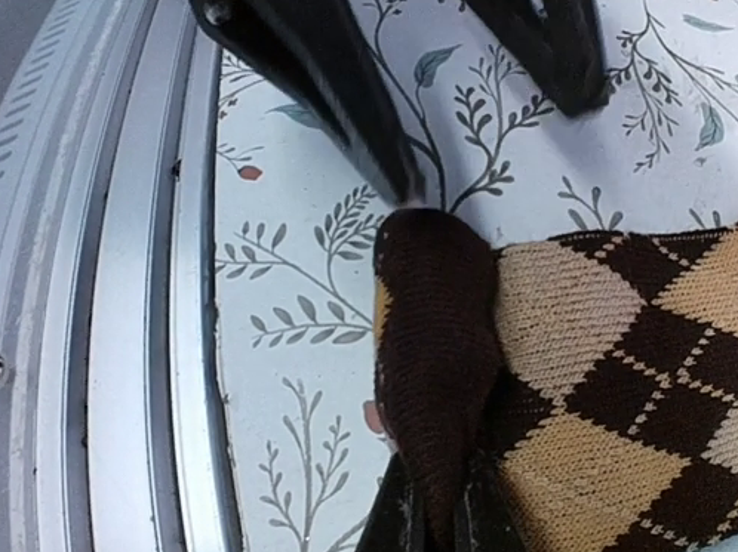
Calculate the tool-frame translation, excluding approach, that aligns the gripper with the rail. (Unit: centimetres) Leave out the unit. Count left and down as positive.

(+10.2, -2.1)

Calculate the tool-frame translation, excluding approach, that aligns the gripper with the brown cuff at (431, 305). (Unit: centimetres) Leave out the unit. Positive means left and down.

(+0.2, -2.9)

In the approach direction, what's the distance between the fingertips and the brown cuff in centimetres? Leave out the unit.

1.8

